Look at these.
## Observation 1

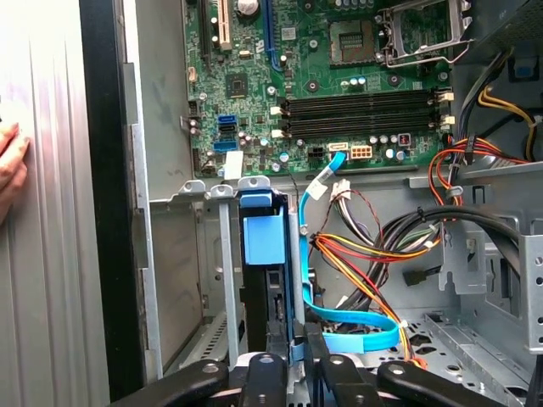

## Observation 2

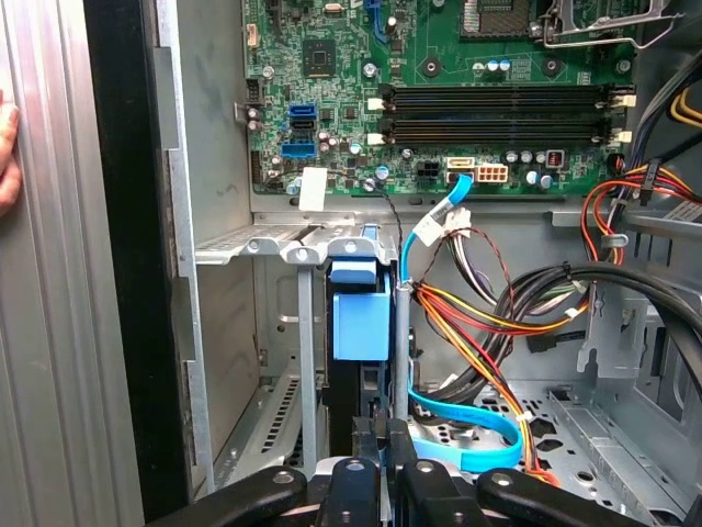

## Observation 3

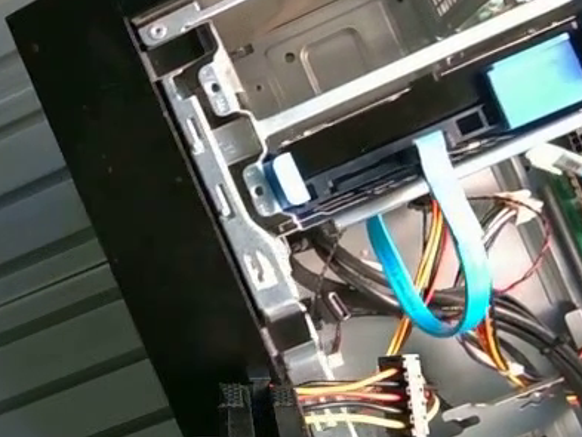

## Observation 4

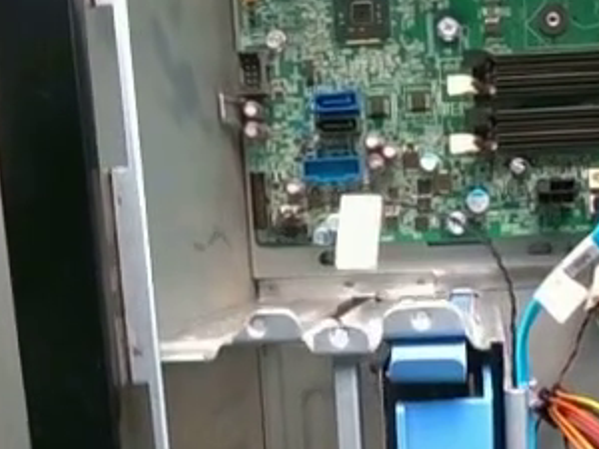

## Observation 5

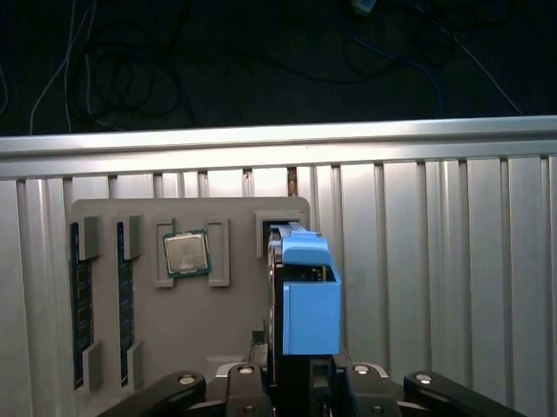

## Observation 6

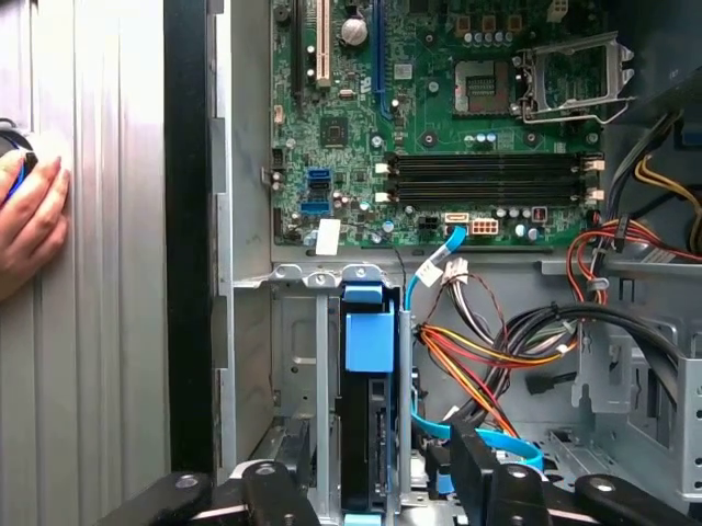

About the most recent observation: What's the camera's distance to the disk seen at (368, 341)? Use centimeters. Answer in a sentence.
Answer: The disk seen at (368, 341) has a depth from the camera of 19.5cm.
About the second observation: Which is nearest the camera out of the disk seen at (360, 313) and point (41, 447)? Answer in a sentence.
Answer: Weighing the disk seen at (360, 313) against point (41, 447) for camera distance, the nearer is the disk seen at (360, 313).
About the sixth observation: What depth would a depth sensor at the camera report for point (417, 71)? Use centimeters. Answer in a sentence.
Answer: Measured from the camera, point (417, 71) is 32.7cm away.
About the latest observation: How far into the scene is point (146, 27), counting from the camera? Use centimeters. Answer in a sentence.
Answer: Looking through the camera, point (146, 27) is about 36.2cm away.
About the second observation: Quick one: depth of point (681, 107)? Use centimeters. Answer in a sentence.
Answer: From where the picture was taken, point (681, 107) is about 24.4cm away.
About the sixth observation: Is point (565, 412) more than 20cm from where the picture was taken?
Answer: yep
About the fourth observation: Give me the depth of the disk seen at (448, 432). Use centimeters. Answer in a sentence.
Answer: The disk seen at (448, 432) is at a depth of 16.8cm.
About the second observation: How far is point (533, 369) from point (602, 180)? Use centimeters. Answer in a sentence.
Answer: Point (533, 369) and point (602, 180) are 14.6cm apart.
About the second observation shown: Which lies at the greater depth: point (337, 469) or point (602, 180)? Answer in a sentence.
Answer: From the camera's viewpoint, the farther of point (337, 469) and point (602, 180) is point (602, 180).
